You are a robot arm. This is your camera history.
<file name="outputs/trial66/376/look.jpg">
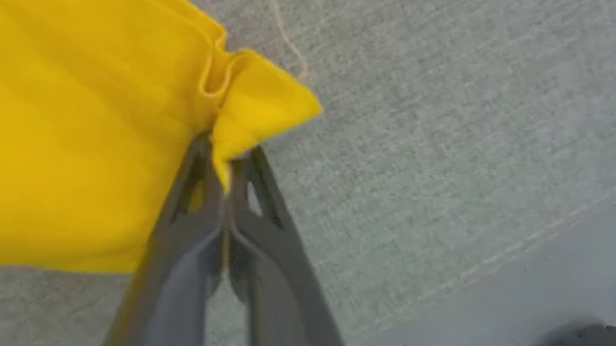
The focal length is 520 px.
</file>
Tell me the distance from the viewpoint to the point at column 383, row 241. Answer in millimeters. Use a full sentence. From the viewpoint of this photo, the point at column 383, row 241 is 121 millimetres away.
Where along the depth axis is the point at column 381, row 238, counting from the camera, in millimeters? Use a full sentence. From where the picture was taken, the point at column 381, row 238 is about 121 millimetres away.
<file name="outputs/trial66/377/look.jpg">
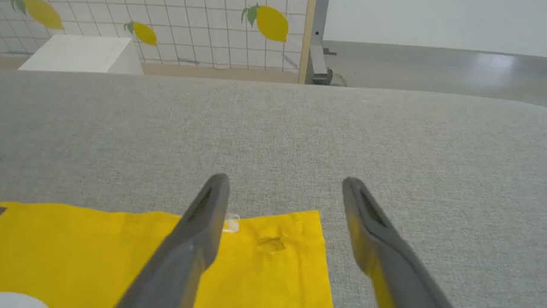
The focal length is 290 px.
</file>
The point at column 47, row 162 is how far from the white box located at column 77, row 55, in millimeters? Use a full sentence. In the real scene, the white box located at column 77, row 55 and the point at column 47, row 162 are separated by 661 millimetres, point to point.
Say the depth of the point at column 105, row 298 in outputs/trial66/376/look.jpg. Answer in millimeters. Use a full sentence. Looking through the camera, the point at column 105, row 298 in outputs/trial66/376/look.jpg is about 114 millimetres away.
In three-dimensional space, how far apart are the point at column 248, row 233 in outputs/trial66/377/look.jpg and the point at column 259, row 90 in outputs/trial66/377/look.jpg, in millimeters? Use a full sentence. In the real scene, the point at column 248, row 233 in outputs/trial66/377/look.jpg and the point at column 259, row 90 in outputs/trial66/377/look.jpg are separated by 174 millimetres, point to point.
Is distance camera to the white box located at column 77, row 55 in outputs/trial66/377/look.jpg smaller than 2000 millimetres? yep
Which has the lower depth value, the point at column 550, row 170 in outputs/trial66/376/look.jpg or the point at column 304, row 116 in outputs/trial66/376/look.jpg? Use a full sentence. Of the point at column 550, row 170 in outputs/trial66/376/look.jpg and the point at column 304, row 116 in outputs/trial66/376/look.jpg, the camera is closer to the point at column 304, row 116 in outputs/trial66/376/look.jpg.
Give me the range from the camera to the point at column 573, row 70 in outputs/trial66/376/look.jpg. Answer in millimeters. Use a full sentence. The estimated depth of the point at column 573, row 70 in outputs/trial66/376/look.jpg from the camera is 121 millimetres.
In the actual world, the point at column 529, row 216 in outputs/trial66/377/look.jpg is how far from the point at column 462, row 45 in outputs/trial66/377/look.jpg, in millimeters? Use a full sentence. Measured point to point, the point at column 529, row 216 in outputs/trial66/377/look.jpg and the point at column 462, row 45 in outputs/trial66/377/look.jpg are 958 millimetres apart.
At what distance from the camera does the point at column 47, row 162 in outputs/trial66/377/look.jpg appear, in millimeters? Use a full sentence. The estimated depth of the point at column 47, row 162 in outputs/trial66/377/look.jpg from the camera is 223 millimetres.
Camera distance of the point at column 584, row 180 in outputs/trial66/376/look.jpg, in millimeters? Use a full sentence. The photo places the point at column 584, row 180 in outputs/trial66/376/look.jpg at a depth of 129 millimetres.
